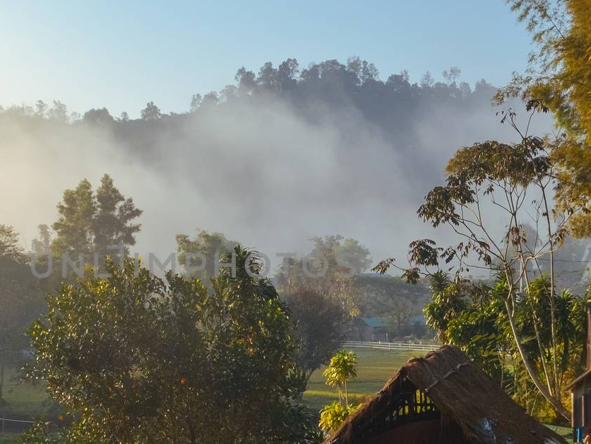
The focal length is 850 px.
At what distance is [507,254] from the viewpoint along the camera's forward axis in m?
20.5

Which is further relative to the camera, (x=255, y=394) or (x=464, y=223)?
(x=464, y=223)

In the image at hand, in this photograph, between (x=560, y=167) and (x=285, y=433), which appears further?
(x=560, y=167)

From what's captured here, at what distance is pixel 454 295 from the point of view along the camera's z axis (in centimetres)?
2226

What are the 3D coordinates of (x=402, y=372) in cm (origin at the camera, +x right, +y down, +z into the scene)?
(88, 125, 713)

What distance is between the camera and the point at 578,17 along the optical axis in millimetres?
19142

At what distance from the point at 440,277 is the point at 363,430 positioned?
16.9 meters

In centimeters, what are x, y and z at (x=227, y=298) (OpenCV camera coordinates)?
(-100, 112, 1233)

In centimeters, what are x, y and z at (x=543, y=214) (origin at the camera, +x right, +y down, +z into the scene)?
(541, -14, 1952)

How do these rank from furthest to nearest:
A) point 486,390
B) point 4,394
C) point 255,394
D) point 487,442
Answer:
point 4,394 → point 255,394 → point 486,390 → point 487,442

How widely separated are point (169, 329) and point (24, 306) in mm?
29216

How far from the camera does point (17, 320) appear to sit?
123 ft

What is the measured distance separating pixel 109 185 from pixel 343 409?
133ft

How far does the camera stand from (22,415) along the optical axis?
30.4 m

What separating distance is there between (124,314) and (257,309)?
2090mm

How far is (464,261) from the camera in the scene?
792 inches

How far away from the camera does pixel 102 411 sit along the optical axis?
36.4 feet

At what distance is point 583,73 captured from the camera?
19.0m

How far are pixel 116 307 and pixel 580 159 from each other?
12.6m

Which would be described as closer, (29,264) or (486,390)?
(486,390)

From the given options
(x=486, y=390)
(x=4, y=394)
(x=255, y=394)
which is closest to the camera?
(x=486, y=390)

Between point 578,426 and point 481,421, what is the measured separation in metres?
3.08

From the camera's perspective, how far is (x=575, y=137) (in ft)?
68.7
